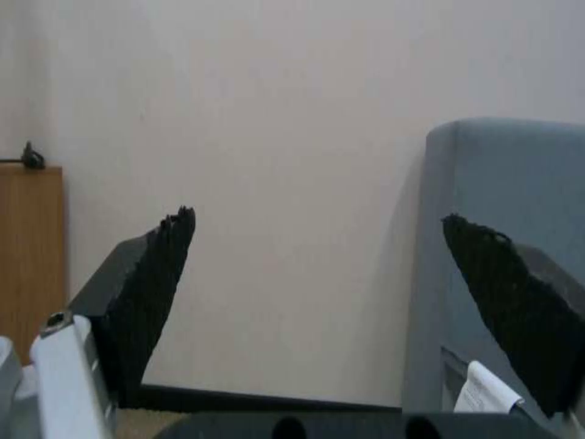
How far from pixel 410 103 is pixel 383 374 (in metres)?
0.496

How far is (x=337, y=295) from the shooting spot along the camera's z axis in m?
0.725

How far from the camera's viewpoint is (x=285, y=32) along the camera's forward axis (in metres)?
0.673

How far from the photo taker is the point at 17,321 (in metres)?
0.588

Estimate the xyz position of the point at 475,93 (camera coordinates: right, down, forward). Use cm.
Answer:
(41.8, -22.0, 67.6)

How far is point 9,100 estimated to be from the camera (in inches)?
27.23

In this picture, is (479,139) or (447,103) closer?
(479,139)

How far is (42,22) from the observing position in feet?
2.220

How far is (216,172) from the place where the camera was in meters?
0.702

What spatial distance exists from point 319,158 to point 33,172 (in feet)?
1.969

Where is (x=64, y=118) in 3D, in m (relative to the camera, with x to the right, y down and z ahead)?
(-0.538, -0.182, 0.694)

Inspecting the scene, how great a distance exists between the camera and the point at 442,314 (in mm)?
535

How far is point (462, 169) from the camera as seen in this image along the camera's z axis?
539mm

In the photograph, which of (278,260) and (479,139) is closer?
(479,139)

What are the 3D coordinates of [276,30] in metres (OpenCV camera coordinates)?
(-0.038, -0.325, 0.673)

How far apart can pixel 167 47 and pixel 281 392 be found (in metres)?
0.680

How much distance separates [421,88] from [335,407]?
61.6 cm

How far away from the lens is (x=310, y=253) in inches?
28.21

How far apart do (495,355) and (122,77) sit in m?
0.856

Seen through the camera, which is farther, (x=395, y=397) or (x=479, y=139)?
(x=395, y=397)

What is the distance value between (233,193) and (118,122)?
296mm
